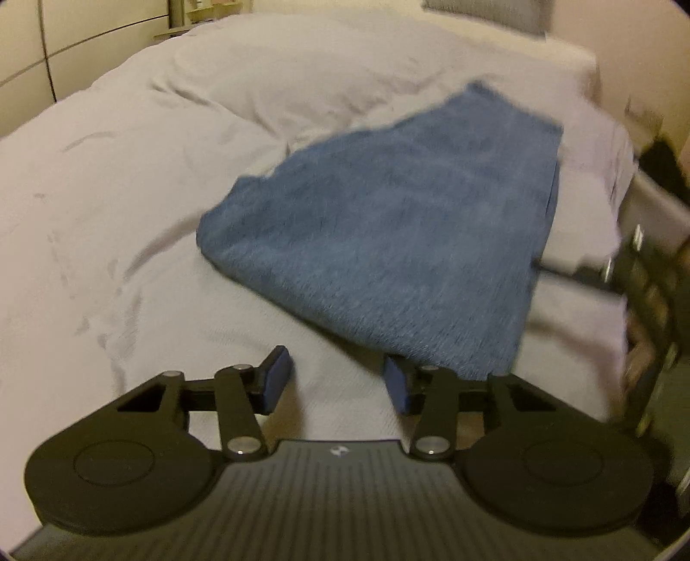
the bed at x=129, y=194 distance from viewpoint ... 286 millimeters
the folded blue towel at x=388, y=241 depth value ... 213 millimeters
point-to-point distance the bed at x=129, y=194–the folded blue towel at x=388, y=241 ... 281 millimeters
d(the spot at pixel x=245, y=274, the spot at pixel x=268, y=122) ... 302 millimeters
